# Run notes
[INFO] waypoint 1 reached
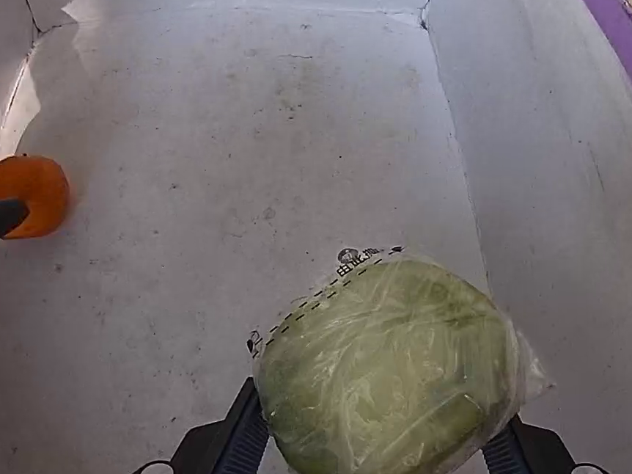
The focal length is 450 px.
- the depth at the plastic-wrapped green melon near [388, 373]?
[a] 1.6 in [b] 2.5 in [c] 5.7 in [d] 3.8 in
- d
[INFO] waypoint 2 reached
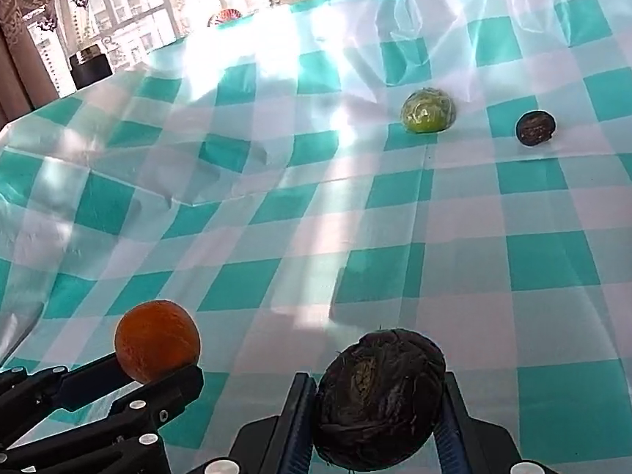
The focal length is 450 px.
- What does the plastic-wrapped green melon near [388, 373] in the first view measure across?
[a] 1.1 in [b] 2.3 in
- b
